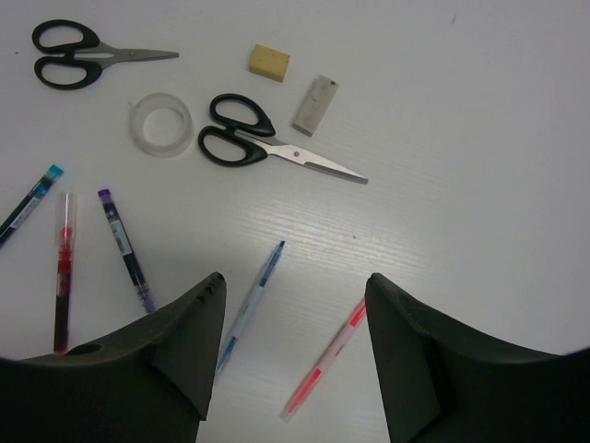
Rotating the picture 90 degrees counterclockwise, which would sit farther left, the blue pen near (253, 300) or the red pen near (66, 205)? the red pen
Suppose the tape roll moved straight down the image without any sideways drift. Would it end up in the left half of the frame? yes
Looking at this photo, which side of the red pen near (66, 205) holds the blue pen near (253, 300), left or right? right
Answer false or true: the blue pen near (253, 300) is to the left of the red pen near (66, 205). false
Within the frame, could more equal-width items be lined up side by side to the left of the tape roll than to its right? no
